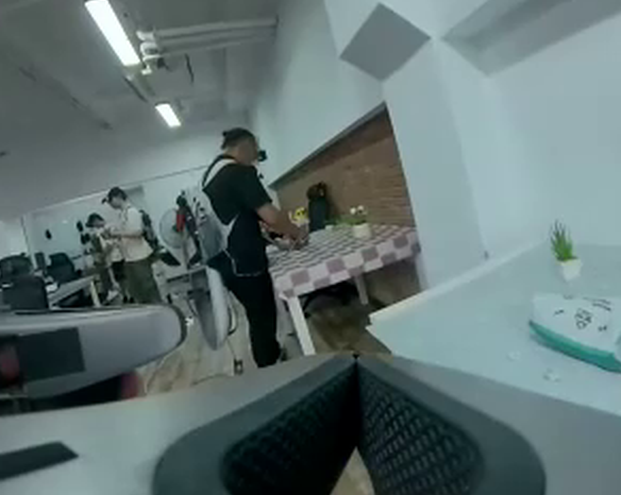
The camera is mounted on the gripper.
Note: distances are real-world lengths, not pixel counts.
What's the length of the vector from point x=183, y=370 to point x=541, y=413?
2.78 m
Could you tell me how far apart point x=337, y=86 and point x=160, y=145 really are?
4.32 m
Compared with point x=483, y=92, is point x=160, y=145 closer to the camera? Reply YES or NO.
NO
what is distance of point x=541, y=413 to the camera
0.06 m
